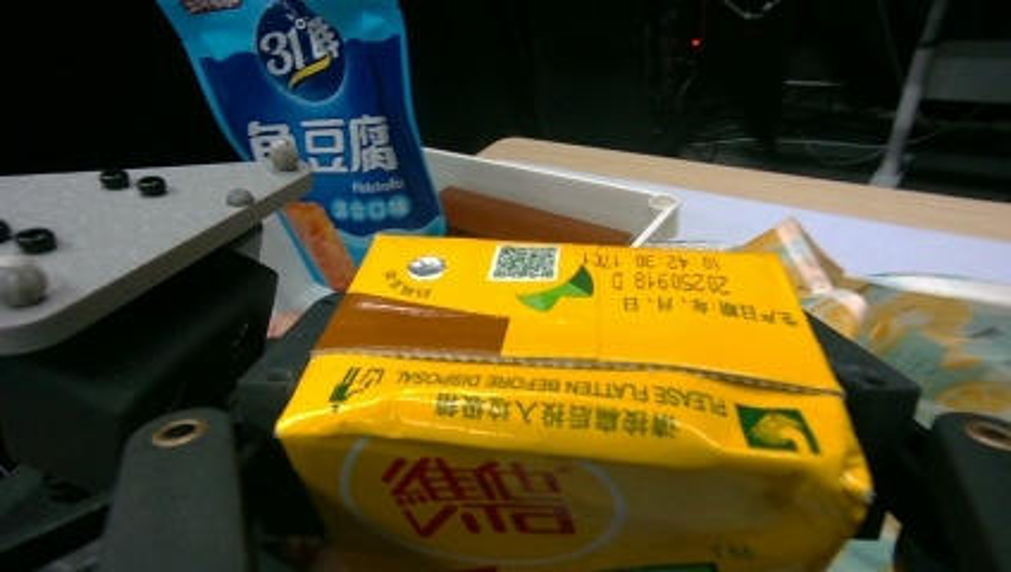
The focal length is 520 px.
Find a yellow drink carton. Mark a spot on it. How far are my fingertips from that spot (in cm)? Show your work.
Where the fingertips would meet: pixel (545, 325), depth ≈ 11.2 cm
Yellow drink carton: pixel (573, 394), depth ≈ 6.3 cm
Forward = object depth - fingertip depth = 6.3 - 11.2 = -4.9 cm
Right of the fingertips ≈ -0.1 cm
Down from the fingertips ≈ 0.5 cm
Straight-line distance = √(forward² + right² + down²) = √((-4.9)² + (-0.1)² + 0.5²) = 4.9 cm
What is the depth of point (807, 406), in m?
0.063
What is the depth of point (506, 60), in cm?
149.4
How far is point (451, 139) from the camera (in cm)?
162.2
